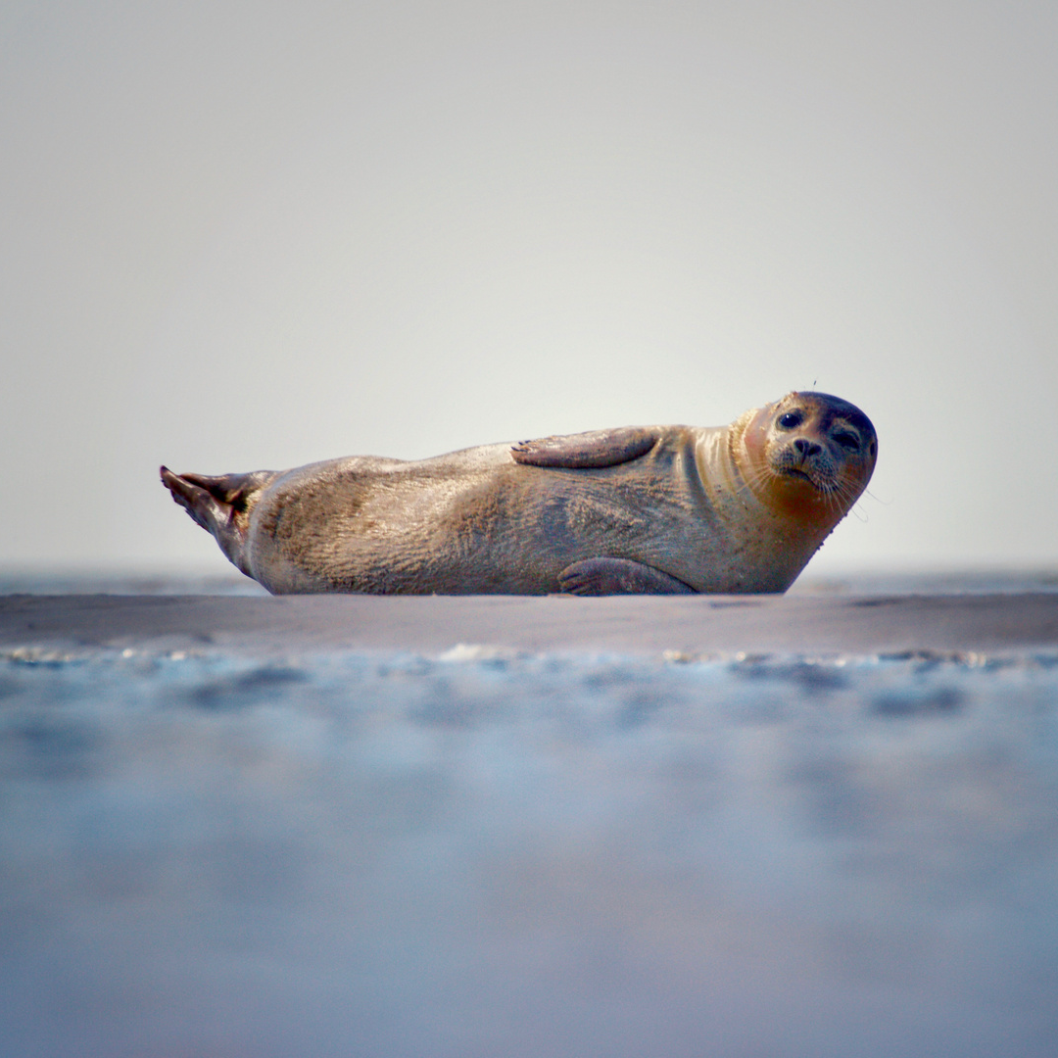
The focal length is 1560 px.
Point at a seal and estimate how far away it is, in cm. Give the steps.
Location: (552, 507)
Edge pixels: (199, 524), (866, 485)
Apparent span = sqrt((866 - 199)^2 + (524 - 485)^2) = 668 px
Physical span: about 128.0 cm
Depth = focal length * physical span / apparent span = 1560 * 128.0 / 668 = 298.9 cm
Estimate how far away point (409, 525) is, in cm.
300.9
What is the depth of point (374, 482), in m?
3.120
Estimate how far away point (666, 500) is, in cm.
297.9
